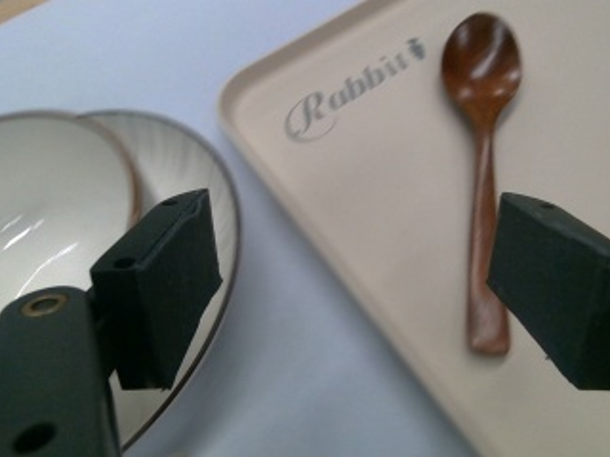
> Under 7cm from the camera, the spot at [101, 164]? Reply YES or NO.
NO
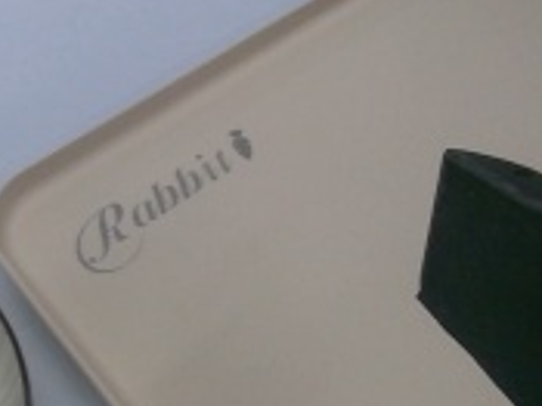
> Under 65cm from the camera, the spot at [450, 342]? Reply YES or NO.
YES
